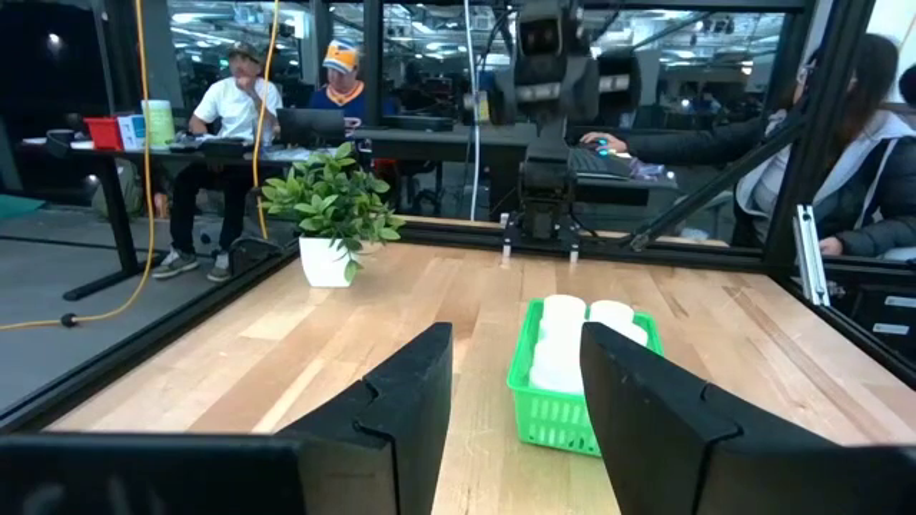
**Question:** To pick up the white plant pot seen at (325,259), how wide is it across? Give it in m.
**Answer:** 0.059

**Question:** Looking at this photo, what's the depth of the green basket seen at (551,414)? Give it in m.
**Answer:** 0.325

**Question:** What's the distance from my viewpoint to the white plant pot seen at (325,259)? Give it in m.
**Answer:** 0.579

